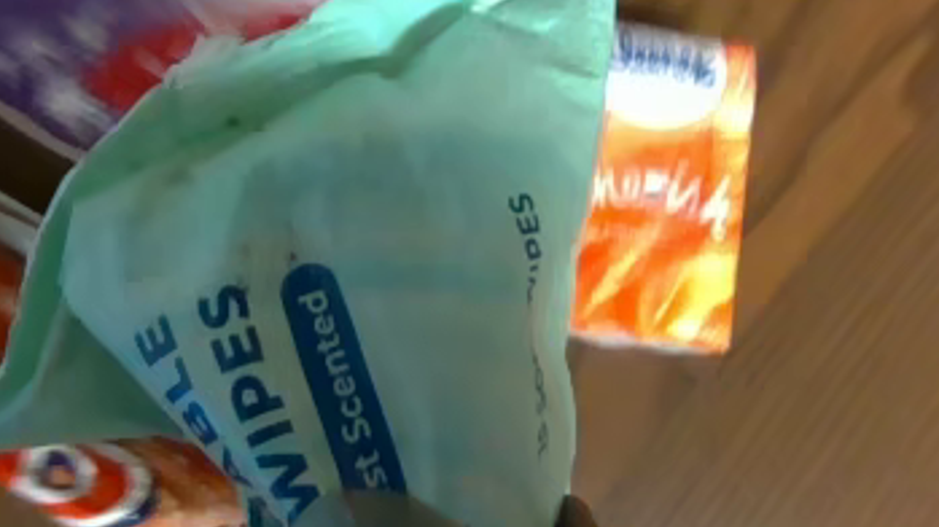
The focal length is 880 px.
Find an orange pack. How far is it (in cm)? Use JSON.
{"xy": [657, 267], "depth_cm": 20.4}
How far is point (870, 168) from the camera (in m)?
0.248
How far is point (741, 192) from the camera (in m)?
0.206
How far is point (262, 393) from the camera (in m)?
0.073
